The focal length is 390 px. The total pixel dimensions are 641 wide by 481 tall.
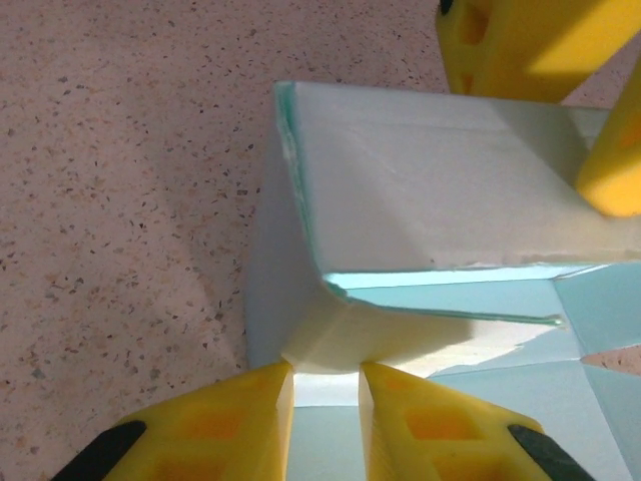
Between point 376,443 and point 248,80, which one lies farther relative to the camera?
point 248,80

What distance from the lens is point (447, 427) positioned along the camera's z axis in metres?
0.068

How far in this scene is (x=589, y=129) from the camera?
0.275 feet

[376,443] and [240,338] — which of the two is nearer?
[376,443]

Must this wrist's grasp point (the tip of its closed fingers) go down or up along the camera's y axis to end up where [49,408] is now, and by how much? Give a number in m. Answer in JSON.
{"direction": "down", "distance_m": 0.019}

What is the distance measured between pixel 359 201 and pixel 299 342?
0.108ft

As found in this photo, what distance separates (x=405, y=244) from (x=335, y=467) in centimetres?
10.6

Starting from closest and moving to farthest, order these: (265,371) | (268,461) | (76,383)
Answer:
1. (268,461)
2. (265,371)
3. (76,383)

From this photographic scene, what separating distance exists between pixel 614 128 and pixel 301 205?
2.18 inches

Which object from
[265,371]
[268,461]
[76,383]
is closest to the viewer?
[268,461]

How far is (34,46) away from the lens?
0.194 meters

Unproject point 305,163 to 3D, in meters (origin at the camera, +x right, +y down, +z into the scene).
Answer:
(-0.002, -0.013, 0.065)

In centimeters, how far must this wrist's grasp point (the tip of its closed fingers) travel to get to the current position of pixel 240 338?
6.2

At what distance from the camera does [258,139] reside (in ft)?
0.644

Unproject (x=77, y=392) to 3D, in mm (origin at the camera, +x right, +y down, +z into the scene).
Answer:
(-79, 50, 126)

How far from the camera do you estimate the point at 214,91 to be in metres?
0.206

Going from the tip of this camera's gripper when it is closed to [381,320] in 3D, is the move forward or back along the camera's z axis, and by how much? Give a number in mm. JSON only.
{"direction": "back", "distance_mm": 24}

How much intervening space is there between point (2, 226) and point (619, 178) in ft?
0.625

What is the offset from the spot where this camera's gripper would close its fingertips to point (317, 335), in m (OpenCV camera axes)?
(-0.002, -0.016, -0.018)

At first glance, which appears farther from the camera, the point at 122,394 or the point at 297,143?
the point at 122,394

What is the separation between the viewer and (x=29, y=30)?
7.83 inches

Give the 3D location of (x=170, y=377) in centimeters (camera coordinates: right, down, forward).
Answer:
(-5.2, 4.8, 13.4)

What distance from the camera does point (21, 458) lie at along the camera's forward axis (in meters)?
0.115

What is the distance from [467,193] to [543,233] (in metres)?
0.015

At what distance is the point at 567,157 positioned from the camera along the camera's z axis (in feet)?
0.258

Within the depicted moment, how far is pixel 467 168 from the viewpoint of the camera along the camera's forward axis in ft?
0.235

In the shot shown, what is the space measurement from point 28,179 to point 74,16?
0.367 ft
